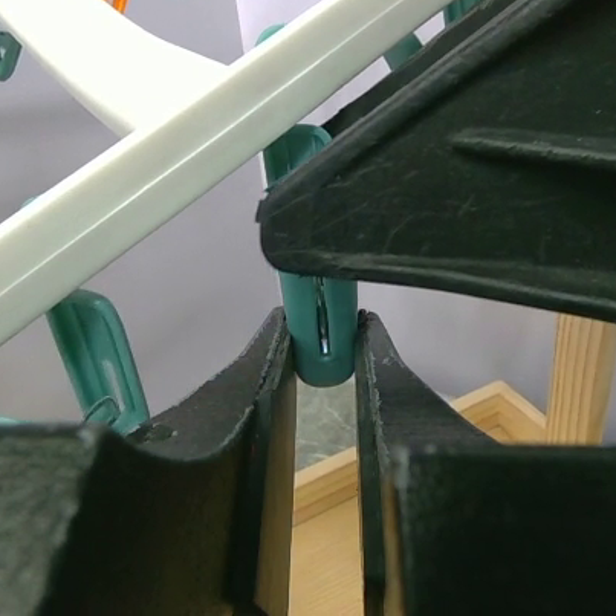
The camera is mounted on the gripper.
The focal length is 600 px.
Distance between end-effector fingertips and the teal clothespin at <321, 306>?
2.8 cm
